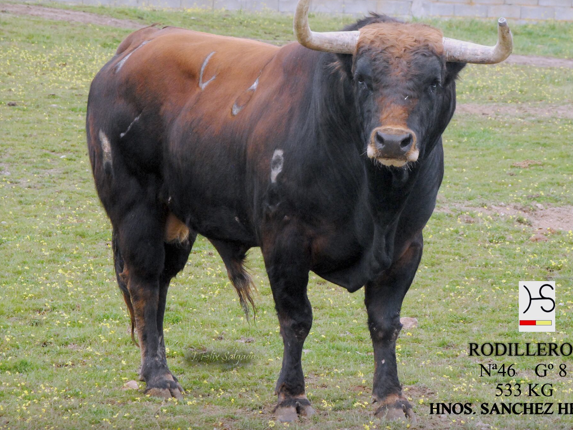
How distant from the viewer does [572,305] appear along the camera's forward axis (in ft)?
54.8

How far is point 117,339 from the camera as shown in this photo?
14.7 metres

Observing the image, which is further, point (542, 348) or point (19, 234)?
point (19, 234)

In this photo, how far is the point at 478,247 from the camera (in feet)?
67.7

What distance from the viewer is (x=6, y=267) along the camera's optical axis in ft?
58.9

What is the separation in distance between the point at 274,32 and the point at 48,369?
31.4 metres

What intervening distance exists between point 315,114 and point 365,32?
0.86 metres

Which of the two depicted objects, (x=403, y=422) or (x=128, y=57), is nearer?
(x=403, y=422)

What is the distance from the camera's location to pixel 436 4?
46072 millimetres

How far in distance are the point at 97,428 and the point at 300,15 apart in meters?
3.04

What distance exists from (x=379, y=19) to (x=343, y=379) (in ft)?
11.0

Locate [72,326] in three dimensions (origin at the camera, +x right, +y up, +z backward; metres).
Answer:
(-2.01, -1.05, -15.13)

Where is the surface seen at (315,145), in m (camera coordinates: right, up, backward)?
(0.20, 0.47, -10.85)

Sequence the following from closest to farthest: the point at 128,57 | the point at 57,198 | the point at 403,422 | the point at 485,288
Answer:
the point at 403,422
the point at 128,57
the point at 485,288
the point at 57,198

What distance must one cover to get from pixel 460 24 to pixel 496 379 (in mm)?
34623

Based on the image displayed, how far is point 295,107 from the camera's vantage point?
11.4 meters

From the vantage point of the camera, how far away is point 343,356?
46.5 feet

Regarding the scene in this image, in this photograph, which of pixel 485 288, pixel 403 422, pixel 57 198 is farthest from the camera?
pixel 57 198

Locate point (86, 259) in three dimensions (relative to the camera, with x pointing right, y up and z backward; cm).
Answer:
(-237, -52, -1906)

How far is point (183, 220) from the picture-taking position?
1300cm

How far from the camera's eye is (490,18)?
47.7 meters

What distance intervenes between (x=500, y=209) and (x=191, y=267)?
6.13m
